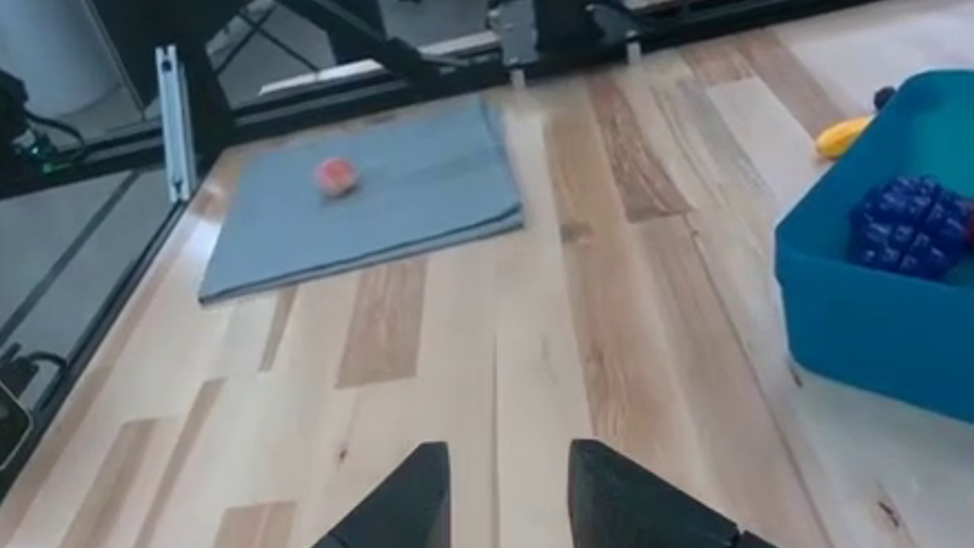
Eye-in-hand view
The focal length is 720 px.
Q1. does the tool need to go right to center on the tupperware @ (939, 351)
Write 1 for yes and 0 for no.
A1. 1

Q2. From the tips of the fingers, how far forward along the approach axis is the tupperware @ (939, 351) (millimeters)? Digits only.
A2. 156

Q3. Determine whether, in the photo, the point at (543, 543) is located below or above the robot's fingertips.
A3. below

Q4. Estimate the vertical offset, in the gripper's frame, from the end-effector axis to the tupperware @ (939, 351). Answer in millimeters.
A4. 42 down

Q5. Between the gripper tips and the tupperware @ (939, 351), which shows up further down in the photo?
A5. the gripper tips

